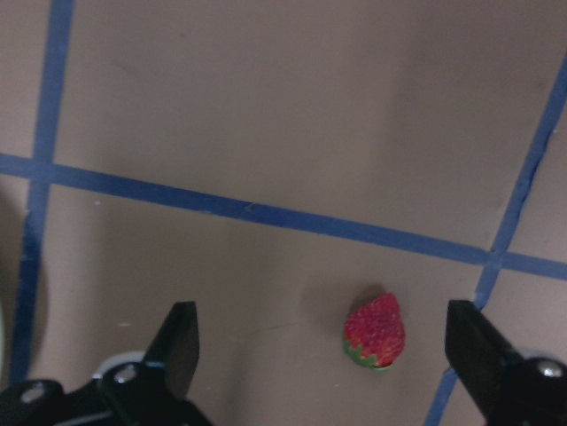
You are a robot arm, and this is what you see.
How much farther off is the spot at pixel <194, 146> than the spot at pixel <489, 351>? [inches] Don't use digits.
three inches

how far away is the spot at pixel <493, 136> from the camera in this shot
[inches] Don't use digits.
eight inches

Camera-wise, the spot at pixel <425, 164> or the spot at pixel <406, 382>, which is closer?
the spot at pixel <425, 164>

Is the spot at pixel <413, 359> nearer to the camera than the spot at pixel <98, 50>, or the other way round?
the spot at pixel <98, 50>

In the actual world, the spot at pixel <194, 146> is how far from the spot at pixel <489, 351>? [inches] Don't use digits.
six inches

